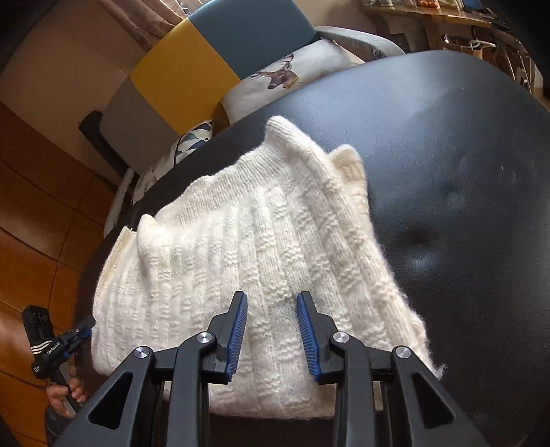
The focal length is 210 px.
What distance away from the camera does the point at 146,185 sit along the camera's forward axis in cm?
77.3

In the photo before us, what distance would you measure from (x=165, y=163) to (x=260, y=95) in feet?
1.483

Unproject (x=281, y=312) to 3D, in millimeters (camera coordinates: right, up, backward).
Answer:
(7, -44, -126)

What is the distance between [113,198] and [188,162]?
4.585 ft

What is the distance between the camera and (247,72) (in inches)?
25.20

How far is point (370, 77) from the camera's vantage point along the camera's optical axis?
224 millimetres

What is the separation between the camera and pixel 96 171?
3.743 ft

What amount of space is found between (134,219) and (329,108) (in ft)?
1.643

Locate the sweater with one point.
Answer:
(261, 248)

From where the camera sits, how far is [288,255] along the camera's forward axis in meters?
0.139

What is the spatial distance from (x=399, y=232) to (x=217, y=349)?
14.3 centimetres

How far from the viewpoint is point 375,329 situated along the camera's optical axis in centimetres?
9.4

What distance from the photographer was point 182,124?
0.807 metres

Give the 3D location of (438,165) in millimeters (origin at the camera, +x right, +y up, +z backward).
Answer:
(149, 66, -134)

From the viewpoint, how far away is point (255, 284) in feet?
0.457

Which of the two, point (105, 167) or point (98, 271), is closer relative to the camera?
point (98, 271)

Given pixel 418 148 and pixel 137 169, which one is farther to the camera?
pixel 137 169

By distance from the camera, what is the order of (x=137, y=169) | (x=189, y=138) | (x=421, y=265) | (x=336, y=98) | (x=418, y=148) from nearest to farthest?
(x=421, y=265) < (x=418, y=148) < (x=336, y=98) < (x=189, y=138) < (x=137, y=169)
